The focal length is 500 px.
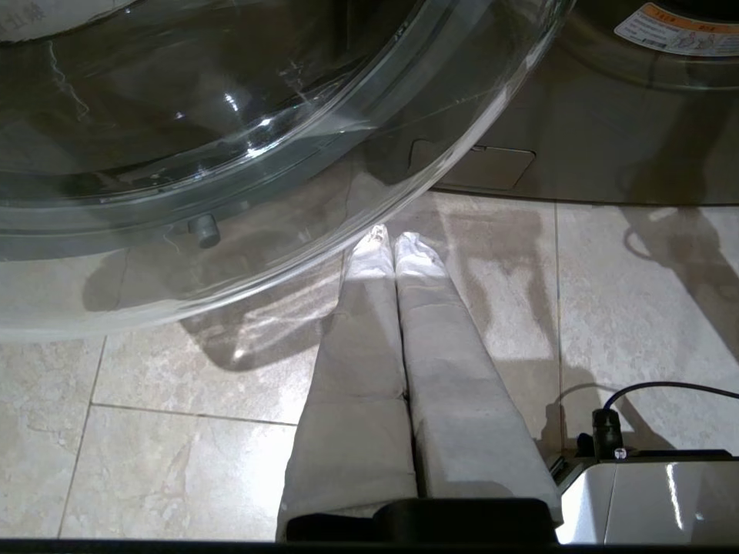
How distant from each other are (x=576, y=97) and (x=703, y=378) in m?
0.481

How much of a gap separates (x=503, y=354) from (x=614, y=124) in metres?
0.349

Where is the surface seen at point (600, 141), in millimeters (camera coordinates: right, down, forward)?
(302, -179, 684)

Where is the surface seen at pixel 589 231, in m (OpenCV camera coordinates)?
(0.356, -0.074, 0.845)

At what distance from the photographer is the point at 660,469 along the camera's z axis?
488 mm

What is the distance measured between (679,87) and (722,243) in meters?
0.391

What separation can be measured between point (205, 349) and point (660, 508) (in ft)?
1.962

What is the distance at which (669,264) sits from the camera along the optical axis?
0.834 m

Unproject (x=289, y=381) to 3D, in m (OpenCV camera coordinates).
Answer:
(-0.123, 0.155, 0.745)

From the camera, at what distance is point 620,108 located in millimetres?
618

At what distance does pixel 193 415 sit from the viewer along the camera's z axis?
723mm

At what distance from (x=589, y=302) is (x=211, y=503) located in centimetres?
64.0

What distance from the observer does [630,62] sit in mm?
563

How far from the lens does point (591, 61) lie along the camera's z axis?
54.9 centimetres

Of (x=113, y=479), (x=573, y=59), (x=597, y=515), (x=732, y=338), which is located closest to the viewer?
(x=597, y=515)

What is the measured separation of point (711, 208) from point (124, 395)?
99.0 centimetres

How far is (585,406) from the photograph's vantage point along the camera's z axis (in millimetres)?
755

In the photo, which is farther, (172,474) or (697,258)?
(697,258)

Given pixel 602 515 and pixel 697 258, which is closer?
pixel 602 515

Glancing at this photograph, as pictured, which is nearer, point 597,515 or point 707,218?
point 597,515

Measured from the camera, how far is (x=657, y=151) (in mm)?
701

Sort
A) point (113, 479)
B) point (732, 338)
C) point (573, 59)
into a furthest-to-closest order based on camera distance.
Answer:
1. point (732, 338)
2. point (113, 479)
3. point (573, 59)

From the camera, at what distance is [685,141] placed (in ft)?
2.222
